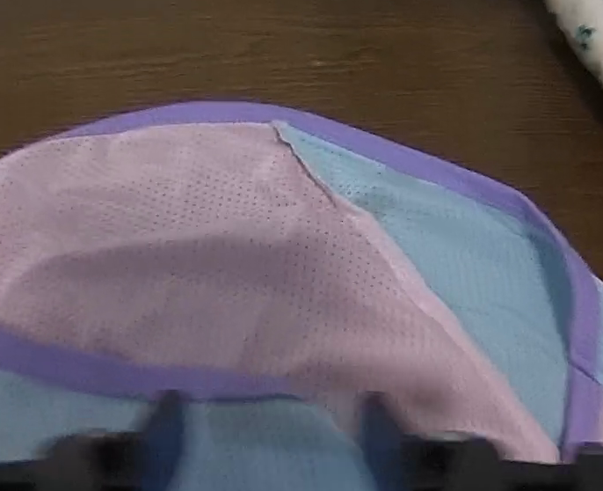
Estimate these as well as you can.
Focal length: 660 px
Of the two, the surface at (139, 31) and the surface at (223, 274), which one is farther back?
The surface at (139, 31)
Give me the depth of the surface at (34, 273). Report lengths in cm.
21.0 centimeters
In this picture, how far from the camera is the surface at (499, 304)? Report lengths in cm.
21.8 centimeters
How far is the surface at (207, 257) from me, looking through this camera? Report lengths in cm.
21.9 centimeters
Tell me how far it is between the surface at (78, 11) and the surface at (117, 62). Report lengths in cm.
5.4 centimeters
How far back from the lens is the surface at (117, 62)? Report lengths in cm.
29.1 centimeters
